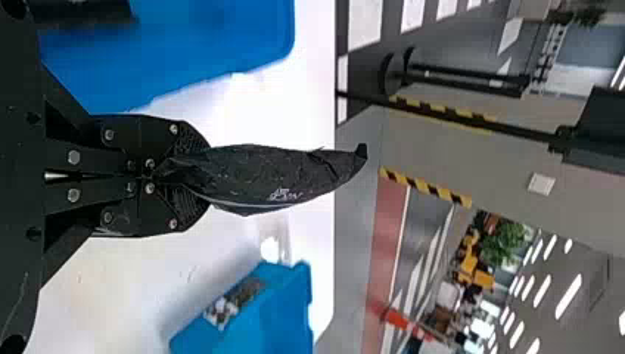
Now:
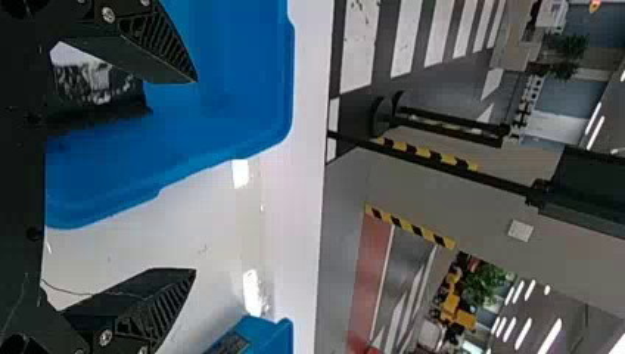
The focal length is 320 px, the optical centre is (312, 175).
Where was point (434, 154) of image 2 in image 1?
[449, 109]
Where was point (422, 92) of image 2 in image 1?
[435, 47]
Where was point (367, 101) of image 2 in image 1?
[377, 59]
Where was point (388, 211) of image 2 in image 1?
[403, 173]
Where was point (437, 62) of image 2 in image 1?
[450, 14]
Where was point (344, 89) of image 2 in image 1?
[352, 45]
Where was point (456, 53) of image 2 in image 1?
[470, 3]
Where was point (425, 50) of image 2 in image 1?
[437, 1]
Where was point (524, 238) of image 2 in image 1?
[545, 191]
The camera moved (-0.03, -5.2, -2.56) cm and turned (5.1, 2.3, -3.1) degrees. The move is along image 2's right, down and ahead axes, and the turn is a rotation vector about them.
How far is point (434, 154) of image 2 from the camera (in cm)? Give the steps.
Same point in image 1: (449, 109)
Lens distortion: small
Without the rotation = (449, 109) rotated by (-5.1, -2.3, 3.1) degrees = (435, 146)
Parallax in y = 146 - 154 = -8 px, too small to triangulate
Estimated depth ≈ 237.8 cm
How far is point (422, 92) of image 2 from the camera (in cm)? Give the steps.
Same point in image 1: (435, 47)
Lens distortion: small
Without the rotation = (435, 47) rotated by (-5.1, -2.3, 3.1) degrees = (423, 87)
Parallax in y = 87 - 92 = -5 px, too small to triangulate
Estimated depth ≈ 321.8 cm
